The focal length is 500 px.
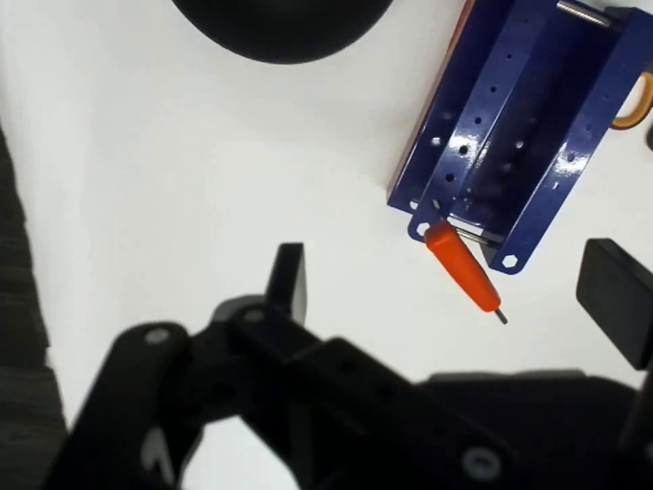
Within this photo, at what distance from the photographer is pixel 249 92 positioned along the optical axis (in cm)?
46.1

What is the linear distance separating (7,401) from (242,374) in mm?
2097

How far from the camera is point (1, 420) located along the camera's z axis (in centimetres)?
186.9

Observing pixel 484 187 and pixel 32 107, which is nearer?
pixel 484 187

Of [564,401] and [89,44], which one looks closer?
[564,401]

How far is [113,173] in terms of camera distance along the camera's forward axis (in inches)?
20.32

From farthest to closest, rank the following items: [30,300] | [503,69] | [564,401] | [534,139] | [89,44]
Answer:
1. [30,300]
2. [89,44]
3. [534,139]
4. [503,69]
5. [564,401]

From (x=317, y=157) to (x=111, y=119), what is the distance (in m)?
0.199

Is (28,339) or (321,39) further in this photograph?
(28,339)

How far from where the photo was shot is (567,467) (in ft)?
0.238

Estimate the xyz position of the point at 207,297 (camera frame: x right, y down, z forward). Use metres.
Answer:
(-0.127, 0.057, 0.552)

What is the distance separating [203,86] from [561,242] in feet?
1.195

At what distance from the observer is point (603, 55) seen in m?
0.324

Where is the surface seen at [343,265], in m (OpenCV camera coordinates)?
(0.018, 0.020, 0.509)

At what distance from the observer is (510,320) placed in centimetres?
49.9

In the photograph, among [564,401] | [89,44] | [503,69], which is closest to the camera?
[564,401]

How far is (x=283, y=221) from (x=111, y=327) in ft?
0.817

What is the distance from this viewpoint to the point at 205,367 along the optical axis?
4.11 inches

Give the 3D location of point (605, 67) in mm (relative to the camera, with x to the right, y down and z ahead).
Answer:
(186, -118, 318)

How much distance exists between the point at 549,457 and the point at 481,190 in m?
0.388

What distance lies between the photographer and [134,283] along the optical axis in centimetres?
56.2

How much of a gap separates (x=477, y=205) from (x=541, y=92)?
10.8 centimetres

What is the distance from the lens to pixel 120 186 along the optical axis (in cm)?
52.0
